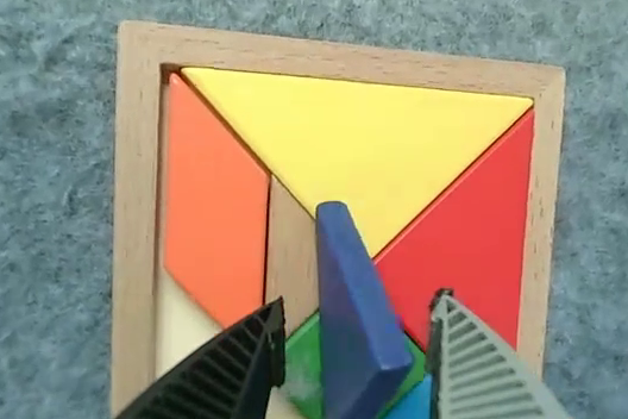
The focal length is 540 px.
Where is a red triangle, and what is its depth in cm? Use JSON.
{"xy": [471, 243], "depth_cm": 14.8}
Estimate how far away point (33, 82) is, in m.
0.132
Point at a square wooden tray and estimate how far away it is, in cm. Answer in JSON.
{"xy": [138, 191], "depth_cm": 13.1}
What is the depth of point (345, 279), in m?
0.117
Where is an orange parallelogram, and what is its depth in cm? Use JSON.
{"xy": [214, 213], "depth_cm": 13.5}
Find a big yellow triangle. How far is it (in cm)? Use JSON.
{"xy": [369, 143], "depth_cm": 14.1}
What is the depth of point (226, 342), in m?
0.112
